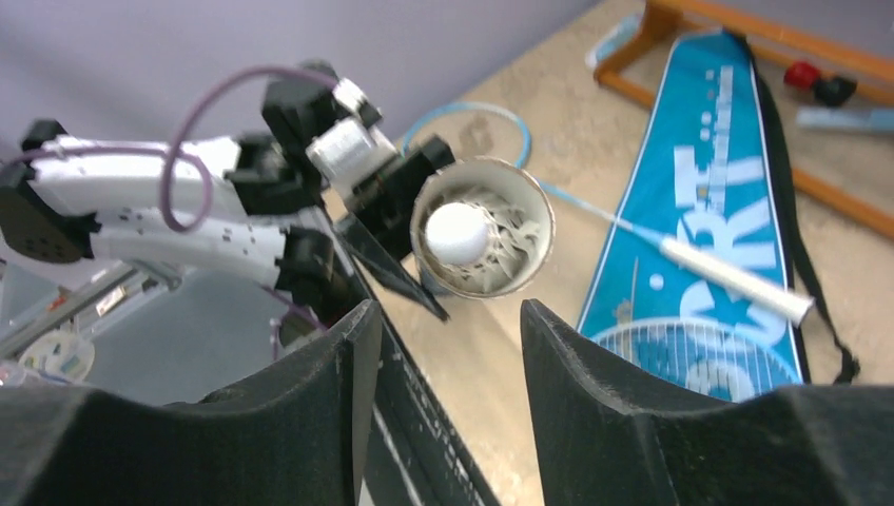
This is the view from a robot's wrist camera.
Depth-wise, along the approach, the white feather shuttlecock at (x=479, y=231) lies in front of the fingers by 2.0 in.
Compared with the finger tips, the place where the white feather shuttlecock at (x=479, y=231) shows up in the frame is higher.
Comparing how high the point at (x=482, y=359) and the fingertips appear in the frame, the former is lower.
